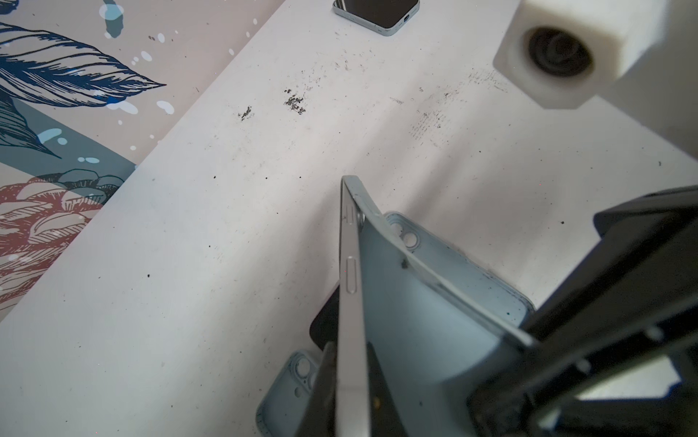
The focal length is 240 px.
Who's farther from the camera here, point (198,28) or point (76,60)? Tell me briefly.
Of point (198,28) and point (76,60), the camera is farther from point (198,28).
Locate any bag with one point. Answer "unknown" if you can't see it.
unknown
